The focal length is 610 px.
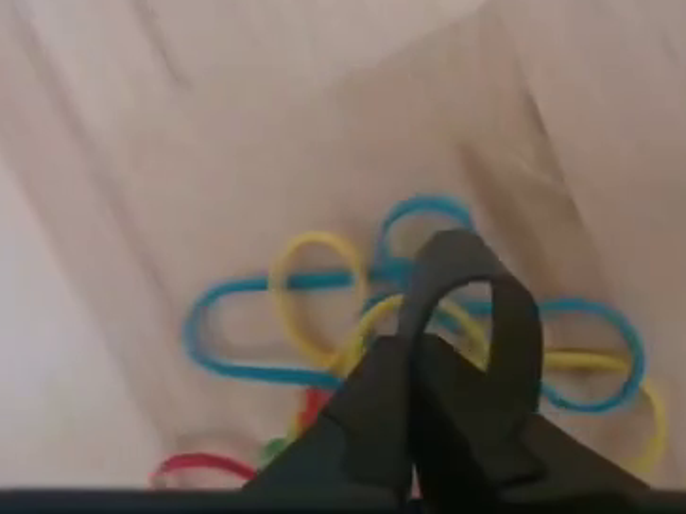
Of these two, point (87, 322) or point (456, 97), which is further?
point (87, 322)

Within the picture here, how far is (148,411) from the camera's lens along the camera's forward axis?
0.154 metres

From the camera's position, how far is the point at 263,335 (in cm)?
14.2

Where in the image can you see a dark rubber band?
(471,288)

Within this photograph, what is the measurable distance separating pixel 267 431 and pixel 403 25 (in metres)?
0.097

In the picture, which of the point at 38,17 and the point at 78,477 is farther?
the point at 78,477

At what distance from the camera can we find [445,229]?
0.420 ft

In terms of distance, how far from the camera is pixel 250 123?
131 millimetres

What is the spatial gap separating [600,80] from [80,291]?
12.5 cm

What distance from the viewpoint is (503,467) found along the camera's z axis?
0.063 metres

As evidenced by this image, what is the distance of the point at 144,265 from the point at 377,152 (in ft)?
0.201

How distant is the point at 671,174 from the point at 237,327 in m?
0.097

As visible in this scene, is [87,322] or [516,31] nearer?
[516,31]

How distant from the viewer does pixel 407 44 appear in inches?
4.77

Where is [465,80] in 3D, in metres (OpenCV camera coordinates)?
(0.024, -0.035, 0.121)

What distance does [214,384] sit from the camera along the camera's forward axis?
0.148m

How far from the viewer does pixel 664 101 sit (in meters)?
0.115

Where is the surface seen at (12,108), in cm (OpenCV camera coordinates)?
(-7.7, -3.4, 14.2)
